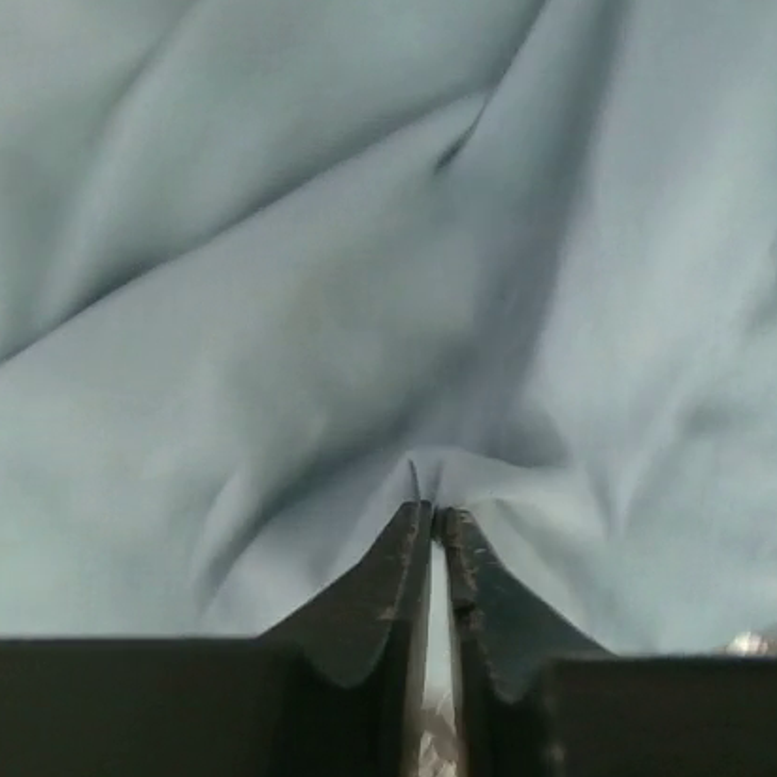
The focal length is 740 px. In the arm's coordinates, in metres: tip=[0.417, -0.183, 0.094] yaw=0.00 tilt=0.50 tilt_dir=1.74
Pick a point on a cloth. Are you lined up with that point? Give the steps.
Cloth: at (645, 268)
Spot straight below the gripper: (461, 404)
Gap right in the image ≈ 0.047 m
Gap up in the image ≈ 0.043 m
Image right, in the arm's axes = (cos(yaw), sin(yaw)) = (cos(0.00), sin(0.00)) = (1.000, 0.000)
Image up, in the arm's axes = (-sin(yaw), cos(yaw)) = (0.000, 1.000)
Move = gap right × image right + gap up × image up = 0.047 × (1.000, 0.000) + 0.043 × (0.000, 1.000) = (0.047, 0.043) m
Goal = tip + move = (0.417, -0.183) + (0.047, 0.043) = (0.464, -0.140) m
Length of the move = √(0.047² + 0.043²) = 0.064 m
Lined up (within 0.02 m)? 0.064 ≥ 0.02, so no
